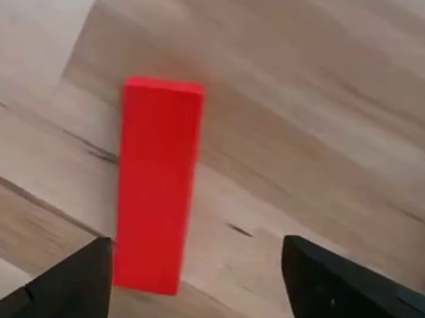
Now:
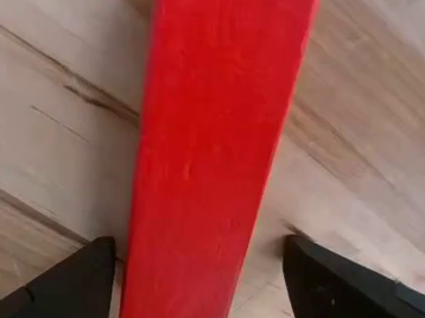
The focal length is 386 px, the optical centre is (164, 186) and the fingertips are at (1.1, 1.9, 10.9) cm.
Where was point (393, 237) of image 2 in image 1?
[301, 229]
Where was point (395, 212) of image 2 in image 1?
[299, 213]
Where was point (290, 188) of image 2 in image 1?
[225, 202]
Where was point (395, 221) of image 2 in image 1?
[300, 218]
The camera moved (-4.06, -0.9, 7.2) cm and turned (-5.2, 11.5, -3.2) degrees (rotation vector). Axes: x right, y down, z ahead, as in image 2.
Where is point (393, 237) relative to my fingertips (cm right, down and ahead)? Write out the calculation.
In image 1: (301, 229)
Lens distortion: small
With the camera's turn undone = (301, 229) rotated by (5.2, -11.5, 3.2) degrees = (216, 198)
Shift in x = 216 − 393 = -177 px
Pixels from centre = 216 − 164 = 52 px
Depth = (focal length × move right − pixels from centre × move ahead) / shift = (386 × (-4.06) − 52 × 7.2) / (-177) = (-1567.16 − 374.4) / (-177) = -1941.56 / (-177) = 11.0 cm
Right of the camera = (x − centre x) × depth / focal length = (393 − 164) × 11.0 / 386 = 6.5 cm
Down from the camera = (y − centre y) × depth / focal length = (237 − 186) × 11.0 / 386 = 1.5 cm
From the fingertips = (right, down, depth) − fingertips = (6.5, 1.5, 11.0) − (1.1, 1.9, 10.9) = (5.4, -0.4, 0.1) cm
Between the fingers? no
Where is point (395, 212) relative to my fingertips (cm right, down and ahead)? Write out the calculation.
In image 1: (299, 213)
Lens distortion: small
With the camera's turn undone = (299, 213) rotated by (5.2, -11.5, 3.2) degrees = (216, 182)
Shift in x = 216 − 395 = -179 px
Pixels from centre = 216 − 164 = 52 px
Depth = (focal length × move right − pixels from centre × move ahead) / shift = (386 × (-4.06) − 52 × 7.2) / (-179) = (-1567.16 − 374.4) / (-179) = -1941.56 / (-179) = 10.8 cm
Right of the camera = (x − centre x) × depth / focal length = (395 − 164) × 10.8 / 386 = 6.5 cm
Down from the camera = (y − centre y) × depth / focal length = (212 − 186) × 10.8 / 386 = 0.7 cm
From the fingertips = (right, down, depth) − fingertips = (6.5, 0.7, 10.8) − (1.1, 1.9, 10.9) = (5.4, -1.2, -0.1) cm
Between the fingers? no
